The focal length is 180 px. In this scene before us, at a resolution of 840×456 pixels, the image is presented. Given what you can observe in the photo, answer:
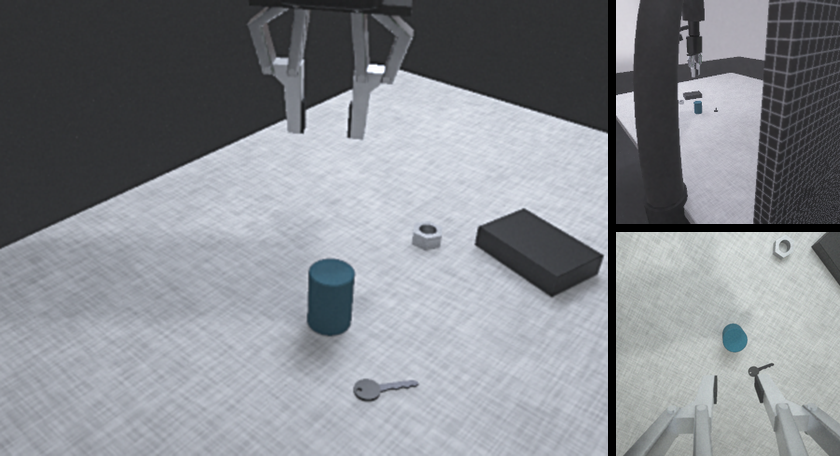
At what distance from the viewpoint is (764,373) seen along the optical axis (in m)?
0.31

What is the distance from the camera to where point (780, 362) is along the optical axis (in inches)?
12.13

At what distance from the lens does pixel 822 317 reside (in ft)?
0.96

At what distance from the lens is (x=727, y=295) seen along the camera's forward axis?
0.909 ft

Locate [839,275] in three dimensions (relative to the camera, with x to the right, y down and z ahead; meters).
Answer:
(0.164, -0.100, 0.262)

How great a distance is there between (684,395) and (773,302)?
0.22 metres

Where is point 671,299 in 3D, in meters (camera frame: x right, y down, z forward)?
(-0.088, -0.069, 0.276)

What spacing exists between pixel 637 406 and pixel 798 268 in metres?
0.36

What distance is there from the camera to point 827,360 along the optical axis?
0.31 meters

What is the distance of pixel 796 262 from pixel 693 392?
0.27 metres

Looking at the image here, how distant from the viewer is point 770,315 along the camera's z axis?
288 mm

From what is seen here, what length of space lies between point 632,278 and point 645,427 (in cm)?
26.4

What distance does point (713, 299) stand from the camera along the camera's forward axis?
27.8 cm

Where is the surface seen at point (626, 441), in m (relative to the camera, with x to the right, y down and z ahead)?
(-0.195, 0.187, 0.336)

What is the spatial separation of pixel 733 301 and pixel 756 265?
63mm

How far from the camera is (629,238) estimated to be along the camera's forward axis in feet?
0.83

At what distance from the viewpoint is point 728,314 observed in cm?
28.5
